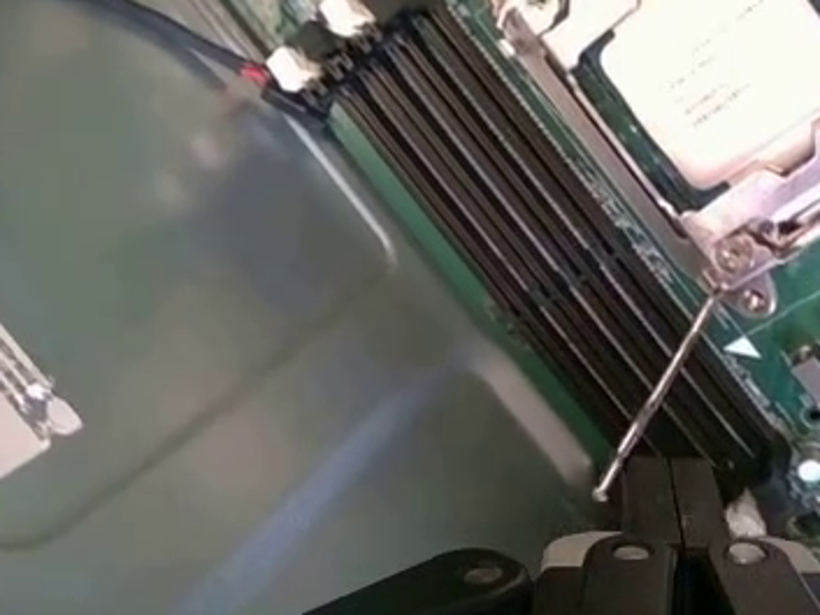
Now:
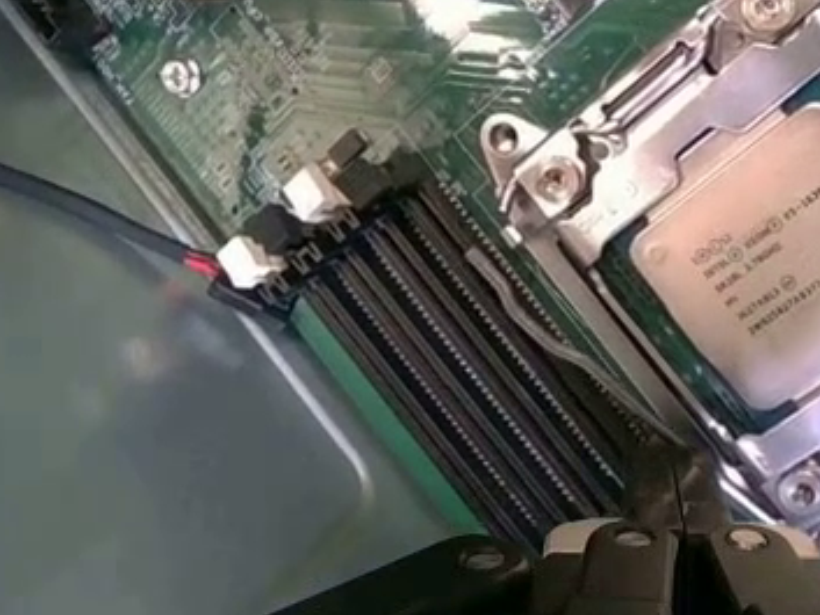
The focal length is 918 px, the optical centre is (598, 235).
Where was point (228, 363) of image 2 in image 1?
[278, 156]
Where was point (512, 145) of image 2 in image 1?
out of view
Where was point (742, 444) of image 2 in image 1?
[686, 218]
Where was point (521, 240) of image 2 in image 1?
[514, 53]
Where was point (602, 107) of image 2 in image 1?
out of view
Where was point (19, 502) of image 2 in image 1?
[135, 236]
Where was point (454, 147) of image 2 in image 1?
out of view
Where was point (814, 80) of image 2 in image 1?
out of view
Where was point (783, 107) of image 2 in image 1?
out of view
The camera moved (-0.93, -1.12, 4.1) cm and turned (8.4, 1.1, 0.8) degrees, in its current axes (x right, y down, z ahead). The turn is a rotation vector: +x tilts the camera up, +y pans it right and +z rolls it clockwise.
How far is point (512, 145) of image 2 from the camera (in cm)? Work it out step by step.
Match in image 1: out of view, so can't triangulate
Estimated depth: about 16.8 cm
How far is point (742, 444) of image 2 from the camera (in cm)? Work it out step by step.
Match in image 1: (686, 218)
Lens distortion: small
Corrected for the turn = (686, 218) rotated by (-8.4, -1.1, -0.8) degrees = (670, 352)
Disparity in y = 352 - 444 = -92 px
Pixels from centre = 352 - 235 = 117 px
Depth = (focal length * move down - pixels from centre * move ahead) / disparity = (918 * (-1.12) - 117 * 4.1) / (-92) = (-1028.16 - 479.7) / (-92) = -1507.86 / (-92) = 16.4 cm
